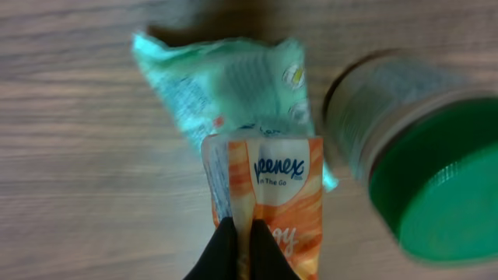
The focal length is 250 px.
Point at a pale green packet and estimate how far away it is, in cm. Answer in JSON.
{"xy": [227, 82], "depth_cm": 10.9}
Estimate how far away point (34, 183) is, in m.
0.173
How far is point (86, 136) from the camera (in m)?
0.156
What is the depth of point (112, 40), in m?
0.126
